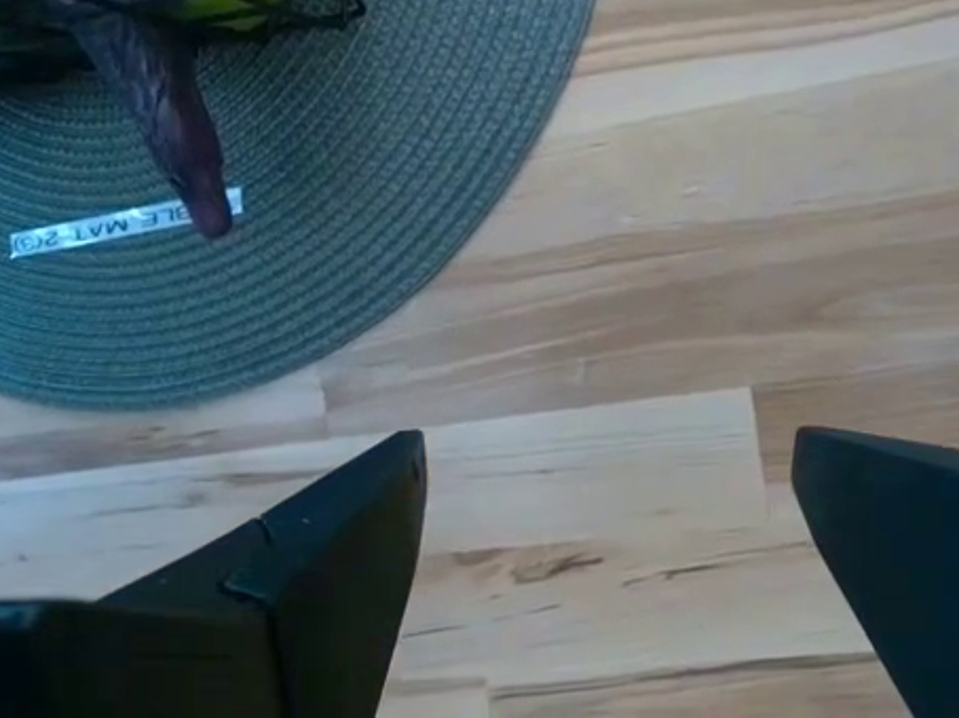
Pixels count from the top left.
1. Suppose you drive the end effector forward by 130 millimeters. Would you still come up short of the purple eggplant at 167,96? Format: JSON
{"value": false}
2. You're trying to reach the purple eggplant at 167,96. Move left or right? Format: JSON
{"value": "left"}
